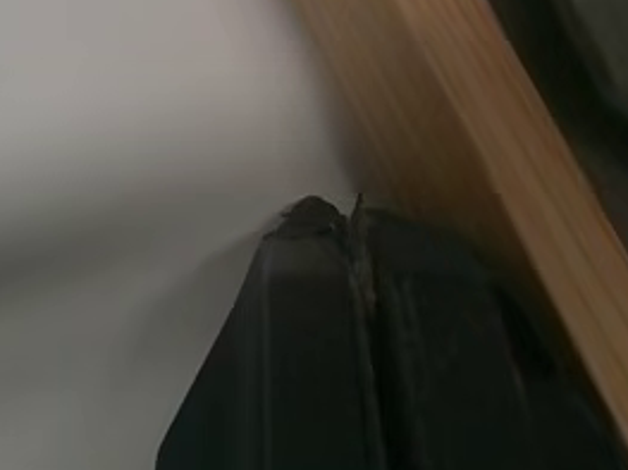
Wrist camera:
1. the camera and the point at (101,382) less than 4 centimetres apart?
Nope.
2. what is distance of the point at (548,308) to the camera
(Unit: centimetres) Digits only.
8.3
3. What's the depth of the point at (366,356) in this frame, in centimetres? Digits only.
6.9
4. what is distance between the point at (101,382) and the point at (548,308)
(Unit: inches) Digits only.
1.7
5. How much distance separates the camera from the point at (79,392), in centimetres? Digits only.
9.5
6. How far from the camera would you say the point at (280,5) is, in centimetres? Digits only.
11.6
